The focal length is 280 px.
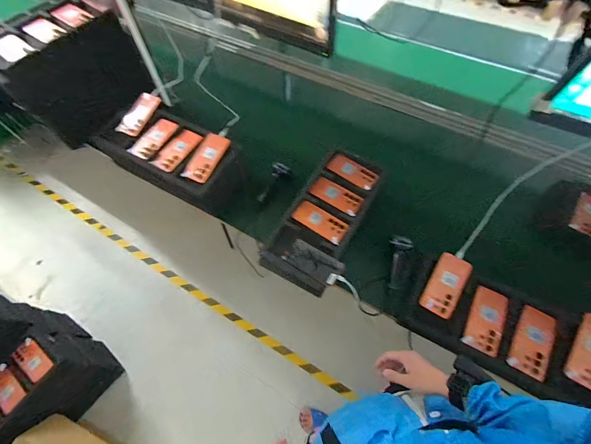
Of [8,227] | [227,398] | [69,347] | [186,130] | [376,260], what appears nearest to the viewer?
[376,260]

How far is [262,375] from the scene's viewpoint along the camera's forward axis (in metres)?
1.480

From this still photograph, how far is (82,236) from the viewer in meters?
1.854

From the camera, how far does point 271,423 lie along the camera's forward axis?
1.364m

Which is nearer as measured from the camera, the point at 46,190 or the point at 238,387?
the point at 238,387

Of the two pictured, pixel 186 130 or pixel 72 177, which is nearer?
pixel 186 130

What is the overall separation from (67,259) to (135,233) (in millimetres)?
466

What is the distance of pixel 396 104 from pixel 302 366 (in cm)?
136.8

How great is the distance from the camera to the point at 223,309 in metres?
1.607

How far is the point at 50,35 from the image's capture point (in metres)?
0.930

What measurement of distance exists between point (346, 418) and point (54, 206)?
2.334 metres

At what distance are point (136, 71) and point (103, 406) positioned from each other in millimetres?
1521

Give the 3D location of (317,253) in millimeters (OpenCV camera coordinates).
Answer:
(64, 93, 817)

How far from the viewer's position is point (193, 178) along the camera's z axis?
0.882 metres

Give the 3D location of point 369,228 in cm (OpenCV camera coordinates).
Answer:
(22.7, 2.1, 85.0)

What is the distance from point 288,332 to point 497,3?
1.554m

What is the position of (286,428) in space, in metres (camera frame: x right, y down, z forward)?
(-0.041, 0.993, 1.334)

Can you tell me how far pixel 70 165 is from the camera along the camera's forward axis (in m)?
2.001

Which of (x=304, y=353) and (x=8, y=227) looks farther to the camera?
(x=8, y=227)

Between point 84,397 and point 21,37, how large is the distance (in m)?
1.460

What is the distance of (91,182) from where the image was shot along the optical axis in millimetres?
1969

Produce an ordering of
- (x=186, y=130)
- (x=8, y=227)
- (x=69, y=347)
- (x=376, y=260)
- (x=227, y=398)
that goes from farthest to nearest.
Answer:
(x=8, y=227), (x=227, y=398), (x=69, y=347), (x=186, y=130), (x=376, y=260)

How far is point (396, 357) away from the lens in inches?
23.33
